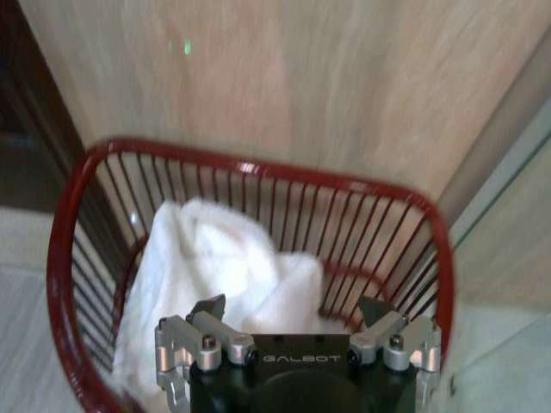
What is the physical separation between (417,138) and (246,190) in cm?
20.5

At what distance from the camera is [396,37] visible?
25.1cm

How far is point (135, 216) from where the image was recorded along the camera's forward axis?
15.94 inches

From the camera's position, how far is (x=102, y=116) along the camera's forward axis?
0.343 metres

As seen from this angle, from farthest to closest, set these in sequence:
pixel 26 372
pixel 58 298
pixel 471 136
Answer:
1. pixel 26 372
2. pixel 471 136
3. pixel 58 298

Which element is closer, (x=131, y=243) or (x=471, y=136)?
(x=471, y=136)

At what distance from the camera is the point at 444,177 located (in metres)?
0.335

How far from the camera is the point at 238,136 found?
13.05 inches

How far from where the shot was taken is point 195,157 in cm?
32.8

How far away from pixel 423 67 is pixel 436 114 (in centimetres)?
4.5

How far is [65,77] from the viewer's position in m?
0.320

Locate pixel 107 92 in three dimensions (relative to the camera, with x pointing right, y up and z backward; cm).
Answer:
(-19.6, 10.1, -32.2)

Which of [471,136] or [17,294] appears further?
[17,294]

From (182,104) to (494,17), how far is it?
305mm

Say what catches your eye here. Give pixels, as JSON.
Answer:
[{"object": "dark red wire hamper", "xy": [87, 185]}, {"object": "plain white towel", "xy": [215, 275]}]

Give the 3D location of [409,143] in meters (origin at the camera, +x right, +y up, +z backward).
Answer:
(0.148, 0.055, -0.311)

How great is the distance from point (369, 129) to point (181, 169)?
0.228 metres

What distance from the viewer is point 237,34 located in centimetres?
26.6
